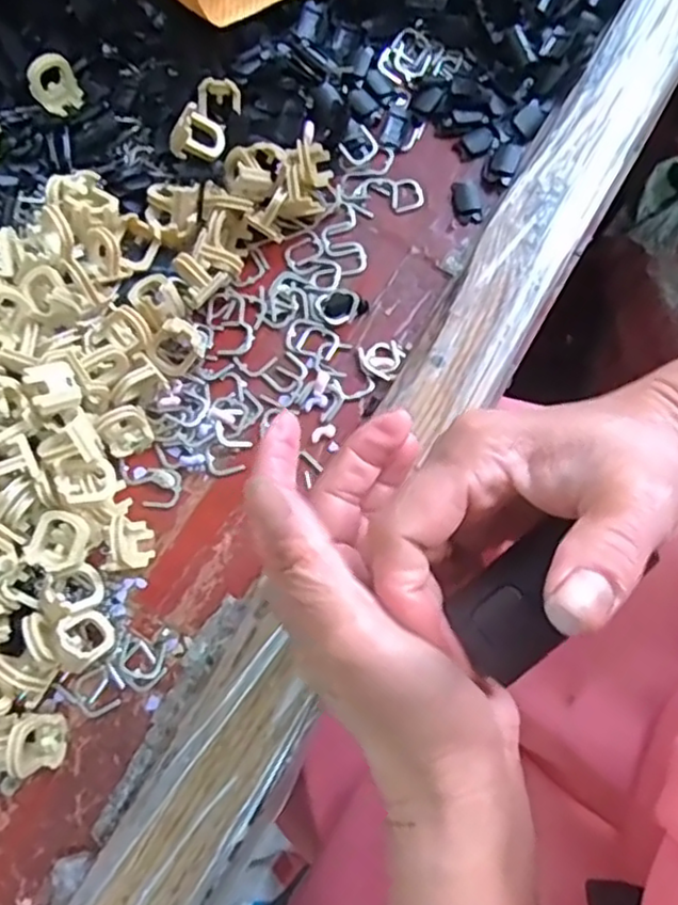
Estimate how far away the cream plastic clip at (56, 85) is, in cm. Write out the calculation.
Edge pixels: (38, 56), (68, 115)
True size ~ 3.3 cm
Apparent size = sqrt((68 - 38)**2 + (115 - 56)**2) = 66 px
Focal length ~ 700 px
Depth = focal length * true size / apparent size = 700 * 3.3 / 66 = 35.0 cm
